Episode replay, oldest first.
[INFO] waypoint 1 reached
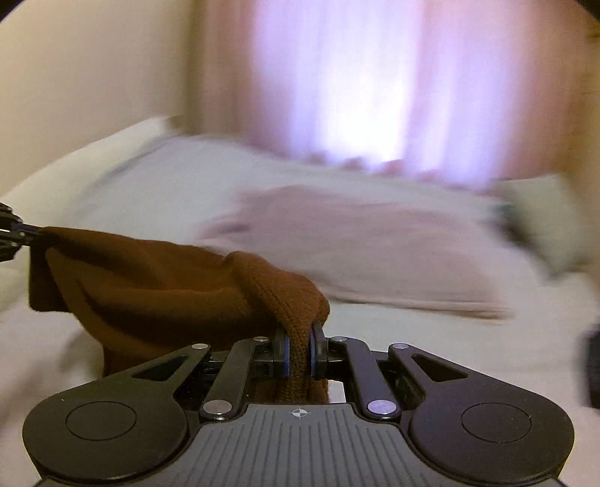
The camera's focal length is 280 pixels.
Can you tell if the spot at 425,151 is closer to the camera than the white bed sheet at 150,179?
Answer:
Nope
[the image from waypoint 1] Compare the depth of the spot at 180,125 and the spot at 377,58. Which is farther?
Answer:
Checking the spot at 180,125 against the spot at 377,58, the farther from the camera turns out to be the spot at 180,125.
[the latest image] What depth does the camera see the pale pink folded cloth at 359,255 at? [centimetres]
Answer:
The z-distance from the camera to the pale pink folded cloth at 359,255 is 58.0 cm.
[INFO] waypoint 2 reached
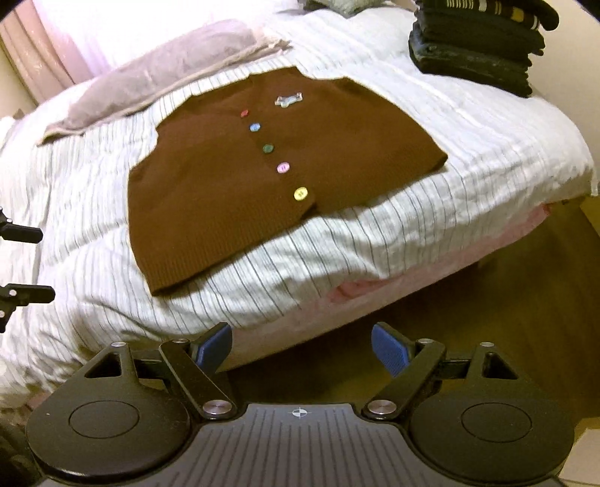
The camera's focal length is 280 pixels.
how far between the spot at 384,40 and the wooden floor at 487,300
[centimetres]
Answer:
The actual distance between the spot at 384,40 and the wooden floor at 487,300 is close to 89.7 cm.
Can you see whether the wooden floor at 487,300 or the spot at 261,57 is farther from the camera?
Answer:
In terms of distance to the camera, between the wooden floor at 487,300 and the spot at 261,57 the larger belongs to the wooden floor at 487,300.
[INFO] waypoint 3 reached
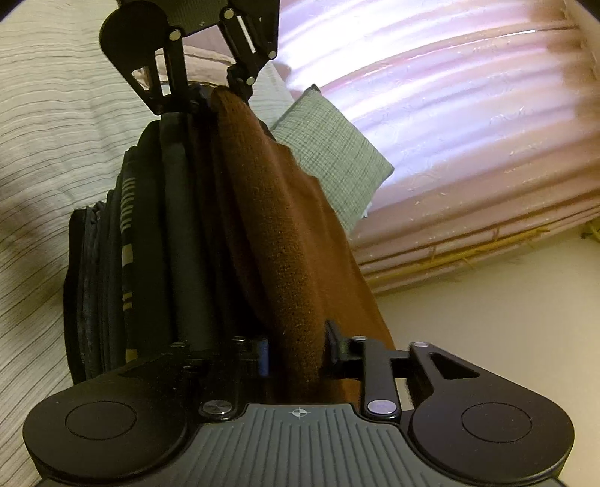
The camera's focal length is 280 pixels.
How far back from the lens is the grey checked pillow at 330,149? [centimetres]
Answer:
The grey checked pillow at 330,149 lies at roughly 78.2 cm from the camera.
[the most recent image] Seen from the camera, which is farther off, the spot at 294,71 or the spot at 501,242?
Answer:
Of the pair the spot at 294,71 and the spot at 501,242, the one farther out is the spot at 294,71.
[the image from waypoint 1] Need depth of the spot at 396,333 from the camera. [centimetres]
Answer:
The spot at 396,333 lies at roughly 51.0 cm from the camera.
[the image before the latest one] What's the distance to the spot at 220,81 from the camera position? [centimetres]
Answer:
The distance between the camera and the spot at 220,81 comes out to 57.4 cm.
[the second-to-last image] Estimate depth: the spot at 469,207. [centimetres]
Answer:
The spot at 469,207 appears at a camera distance of 33.3 cm.
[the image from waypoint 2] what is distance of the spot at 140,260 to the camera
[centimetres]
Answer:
The spot at 140,260 appears at a camera distance of 34.5 cm.
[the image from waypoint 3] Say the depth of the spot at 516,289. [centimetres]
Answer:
The camera sees the spot at 516,289 at a depth of 113.5 cm.
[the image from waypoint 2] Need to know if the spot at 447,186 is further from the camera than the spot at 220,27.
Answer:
Nope
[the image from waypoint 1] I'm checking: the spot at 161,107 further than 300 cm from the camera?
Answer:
Nope
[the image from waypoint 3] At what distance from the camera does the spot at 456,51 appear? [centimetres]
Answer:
The estimated depth of the spot at 456,51 from the camera is 110.5 cm.
